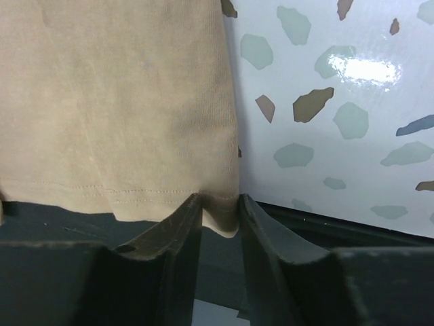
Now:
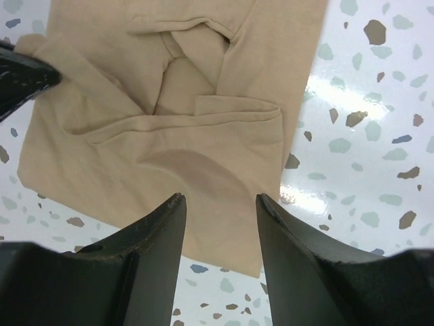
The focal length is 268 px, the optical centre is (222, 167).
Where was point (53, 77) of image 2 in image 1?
moved
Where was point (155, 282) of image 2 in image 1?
on the gripper
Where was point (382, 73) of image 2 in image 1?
out of view
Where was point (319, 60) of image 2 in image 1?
out of view
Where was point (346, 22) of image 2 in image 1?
out of view
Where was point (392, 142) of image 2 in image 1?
out of view
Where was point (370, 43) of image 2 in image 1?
out of view
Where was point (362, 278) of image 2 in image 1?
on the gripper
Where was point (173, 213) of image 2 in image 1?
on the gripper
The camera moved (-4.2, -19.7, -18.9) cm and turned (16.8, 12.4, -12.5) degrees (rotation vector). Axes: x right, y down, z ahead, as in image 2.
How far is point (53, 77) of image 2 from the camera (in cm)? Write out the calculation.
Same point in image 1: it moved, so can't triangulate
Estimated depth ≈ 19.7 cm
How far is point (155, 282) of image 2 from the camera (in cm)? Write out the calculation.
Same point in image 1: it moves with the camera, so can't triangulate
Estimated depth ≈ 8.7 cm
